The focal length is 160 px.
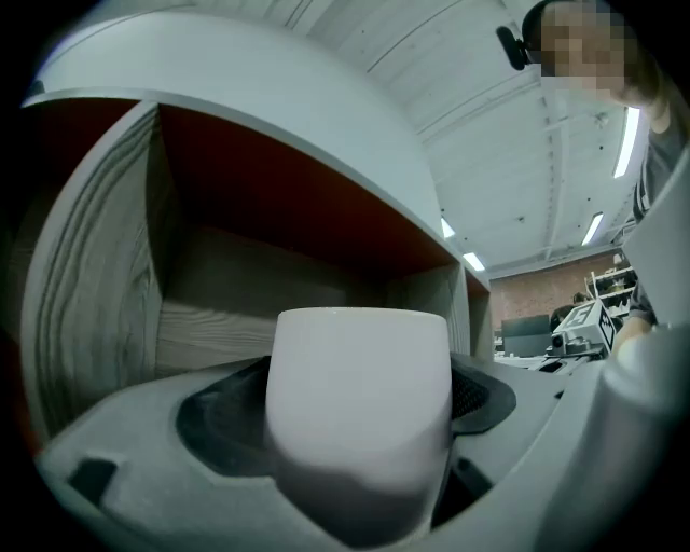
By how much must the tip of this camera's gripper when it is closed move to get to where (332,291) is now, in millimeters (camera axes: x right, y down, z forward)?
(-31, -31, 118)

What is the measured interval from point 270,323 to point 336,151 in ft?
1.19

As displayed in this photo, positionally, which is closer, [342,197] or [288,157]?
[288,157]

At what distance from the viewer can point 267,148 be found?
0.232 feet

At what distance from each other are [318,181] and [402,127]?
93.1 centimetres

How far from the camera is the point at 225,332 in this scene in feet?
0.45

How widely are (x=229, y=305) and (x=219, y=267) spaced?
0.135 feet

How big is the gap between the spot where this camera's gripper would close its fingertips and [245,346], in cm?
12.5

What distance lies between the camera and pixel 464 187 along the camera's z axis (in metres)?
1.69

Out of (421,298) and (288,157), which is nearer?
(288,157)

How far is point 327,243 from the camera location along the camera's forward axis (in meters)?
0.17

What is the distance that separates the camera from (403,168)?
1.585 feet

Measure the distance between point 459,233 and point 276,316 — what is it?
3353 mm

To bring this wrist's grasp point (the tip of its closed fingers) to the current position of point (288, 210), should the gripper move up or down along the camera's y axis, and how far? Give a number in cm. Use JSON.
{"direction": "up", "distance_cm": 10.7}

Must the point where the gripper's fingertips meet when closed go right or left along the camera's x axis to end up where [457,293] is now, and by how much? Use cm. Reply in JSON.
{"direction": "right", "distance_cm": 13.5}

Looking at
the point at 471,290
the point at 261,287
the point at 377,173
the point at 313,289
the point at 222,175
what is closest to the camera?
the point at 222,175

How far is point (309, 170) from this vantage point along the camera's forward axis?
8.7 centimetres

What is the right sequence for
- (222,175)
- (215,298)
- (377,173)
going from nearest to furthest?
(222,175) < (215,298) < (377,173)

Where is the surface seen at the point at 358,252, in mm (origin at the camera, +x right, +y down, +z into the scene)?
(12, -28, 194)

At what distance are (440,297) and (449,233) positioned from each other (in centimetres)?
234.8

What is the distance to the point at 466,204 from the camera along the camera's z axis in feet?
6.41

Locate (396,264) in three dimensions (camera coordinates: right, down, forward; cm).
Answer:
(6.5, -1.6, 21.9)

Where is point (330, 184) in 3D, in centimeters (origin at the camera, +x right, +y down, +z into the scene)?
(-1.2, -5.9, 9.7)

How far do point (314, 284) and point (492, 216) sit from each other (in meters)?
3.11

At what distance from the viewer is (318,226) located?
0.479ft

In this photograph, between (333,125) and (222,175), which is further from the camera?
(333,125)

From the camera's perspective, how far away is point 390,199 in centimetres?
11.4
